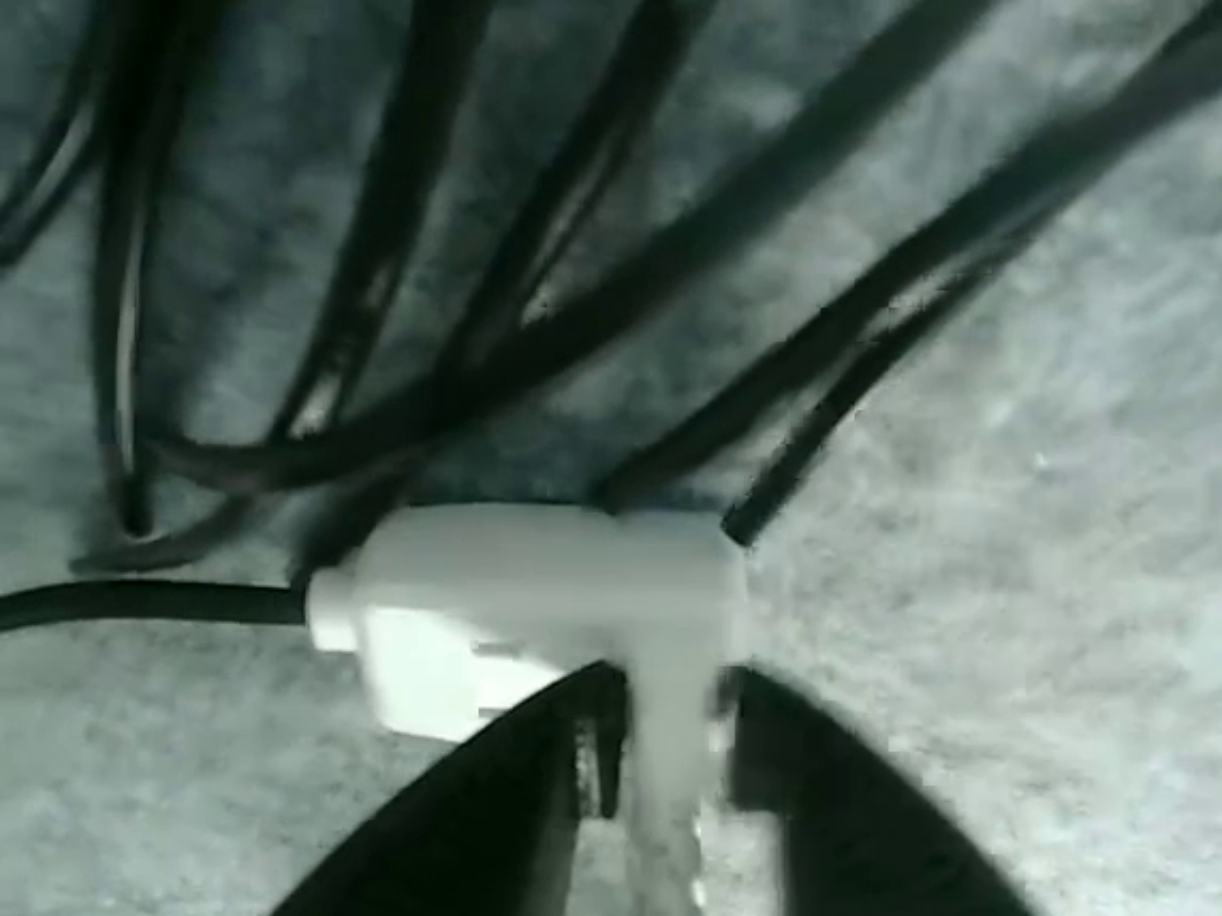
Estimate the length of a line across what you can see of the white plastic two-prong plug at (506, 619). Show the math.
Physical size ≈ 5.9 cm
Endpoints: (311, 631), (744, 606)
Size in the image = √((744 − 311)² + (631 − 606)²) = 434 px
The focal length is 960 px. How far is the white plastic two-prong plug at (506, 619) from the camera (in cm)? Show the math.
Depth = focal length × physical size ÷ size in the image = 960 × 5.9 ÷ 434 = 13.1 cm
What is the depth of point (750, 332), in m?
0.10
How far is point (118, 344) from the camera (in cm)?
10.2
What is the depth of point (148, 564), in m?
0.13
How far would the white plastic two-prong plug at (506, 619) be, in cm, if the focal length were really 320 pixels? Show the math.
Depth = focal length × physical size ÷ size in the image = 320 × 5.9 ÷ 434 = 4.4 cm
